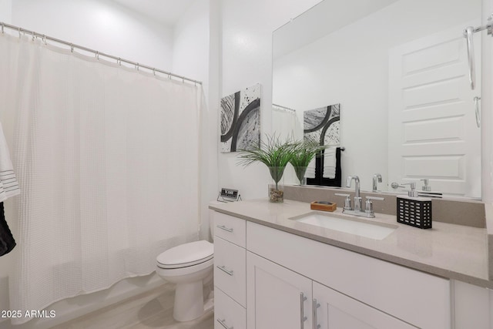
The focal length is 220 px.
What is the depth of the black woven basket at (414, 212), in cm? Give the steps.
Opposite edges: (396, 212), (432, 212)
Real span ≈ 14.5 cm
Apparent span = 432 − 396 = 36 px
Distance from the camera = focal length × real span / apparent span = 220 × 14.5 / 36 = 88.6 cm
